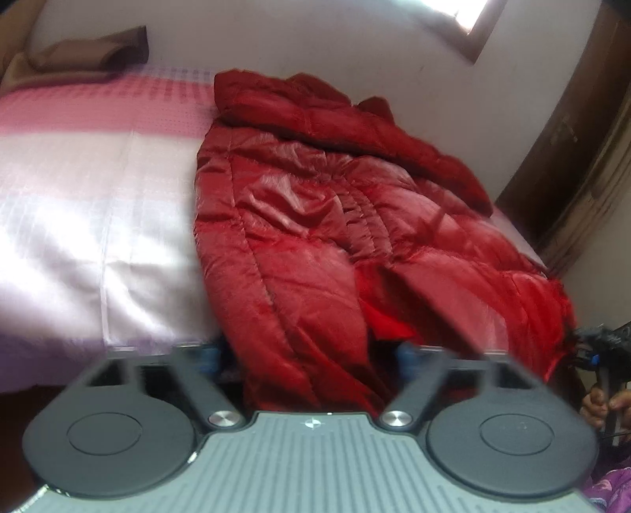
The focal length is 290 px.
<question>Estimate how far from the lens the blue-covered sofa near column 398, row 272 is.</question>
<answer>No blue-covered sofa visible.</answer>
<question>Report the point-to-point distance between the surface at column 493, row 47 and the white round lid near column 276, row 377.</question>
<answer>Can't see any white round lid.</answer>
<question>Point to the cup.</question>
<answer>Cup not visible.</answer>
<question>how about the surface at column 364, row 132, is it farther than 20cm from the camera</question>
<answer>Yes.</answer>
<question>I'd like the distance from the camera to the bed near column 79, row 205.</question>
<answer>15.9cm.</answer>
